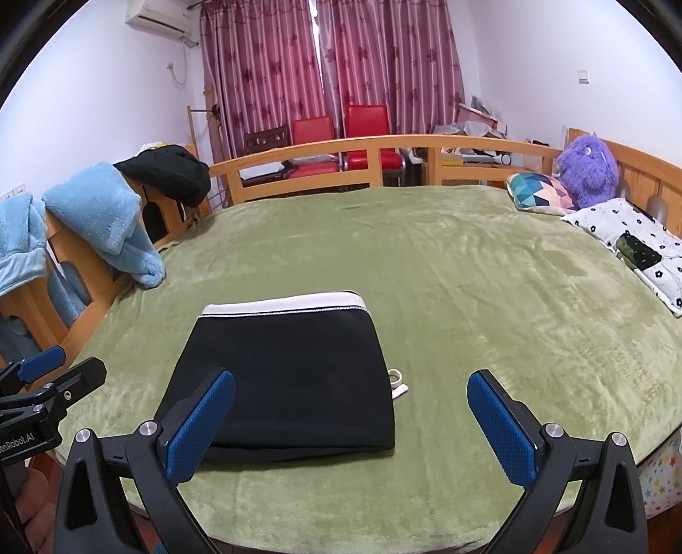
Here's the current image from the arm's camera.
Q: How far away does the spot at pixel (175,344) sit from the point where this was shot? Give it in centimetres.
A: 47.3 centimetres
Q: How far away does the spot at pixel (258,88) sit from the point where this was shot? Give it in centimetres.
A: 195.7 centimetres
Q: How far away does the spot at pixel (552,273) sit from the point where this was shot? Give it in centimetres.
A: 52.0 centimetres
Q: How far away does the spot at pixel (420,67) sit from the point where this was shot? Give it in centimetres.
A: 185.5 centimetres
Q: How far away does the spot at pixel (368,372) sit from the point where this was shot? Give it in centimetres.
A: 32.8 centimetres
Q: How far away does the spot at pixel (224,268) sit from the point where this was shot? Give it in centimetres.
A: 73.7 centimetres
